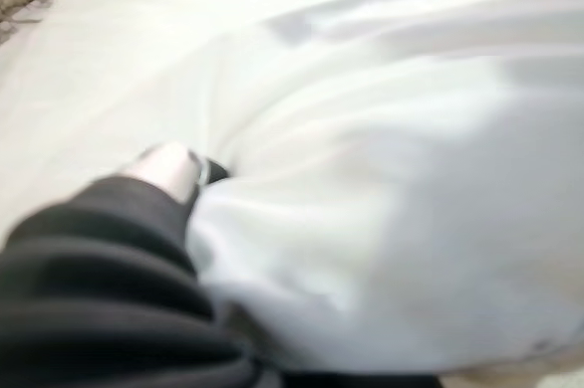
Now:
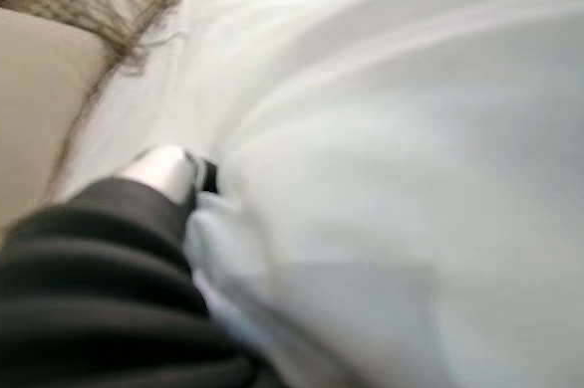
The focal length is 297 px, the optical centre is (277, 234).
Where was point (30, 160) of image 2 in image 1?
out of view
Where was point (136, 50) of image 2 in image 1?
[2, 24]
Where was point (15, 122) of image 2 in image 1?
out of view
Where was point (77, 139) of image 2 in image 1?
out of view
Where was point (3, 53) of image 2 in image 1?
out of view
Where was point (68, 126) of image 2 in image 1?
out of view
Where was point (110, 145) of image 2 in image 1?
out of view
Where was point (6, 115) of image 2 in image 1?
out of view
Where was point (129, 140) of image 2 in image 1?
out of view
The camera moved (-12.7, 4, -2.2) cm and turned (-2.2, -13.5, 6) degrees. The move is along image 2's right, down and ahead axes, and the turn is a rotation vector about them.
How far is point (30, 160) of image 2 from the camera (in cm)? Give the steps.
In image 1: out of view, so can't triangulate
Depth ≈ 52.8 cm
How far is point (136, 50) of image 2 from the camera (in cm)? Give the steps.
In image 1: (2, 24)
Lens distortion: too large to triangulate
Depth ≈ 77.5 cm
